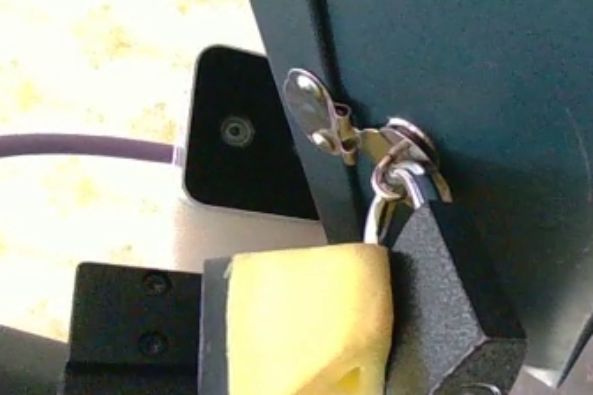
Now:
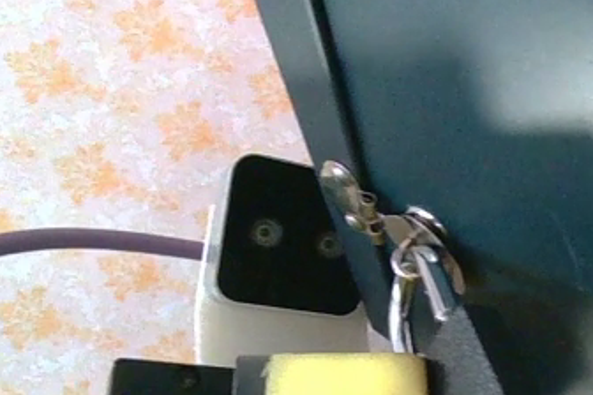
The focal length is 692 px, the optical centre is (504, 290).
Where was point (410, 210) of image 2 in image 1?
moved
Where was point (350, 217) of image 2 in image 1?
moved
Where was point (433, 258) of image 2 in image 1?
moved
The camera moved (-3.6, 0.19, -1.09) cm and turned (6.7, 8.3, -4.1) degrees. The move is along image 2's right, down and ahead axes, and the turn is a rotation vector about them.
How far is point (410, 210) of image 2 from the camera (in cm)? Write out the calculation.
Same point in image 1: it moved, so can't triangulate
Depth by eye ≈ 13.8 cm
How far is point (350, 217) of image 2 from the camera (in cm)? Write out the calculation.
Same point in image 1: it moved, so can't triangulate
Depth by eye ≈ 15.0 cm
